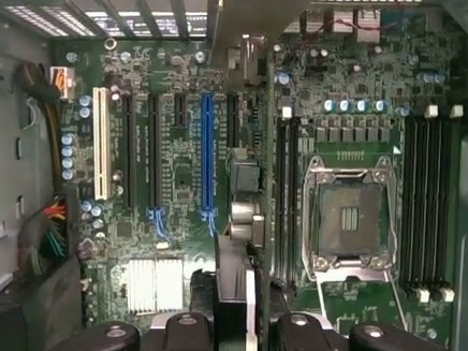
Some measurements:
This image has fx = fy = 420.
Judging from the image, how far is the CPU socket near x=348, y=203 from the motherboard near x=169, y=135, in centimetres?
15.4 cm.
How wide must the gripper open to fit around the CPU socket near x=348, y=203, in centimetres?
7.3 cm.
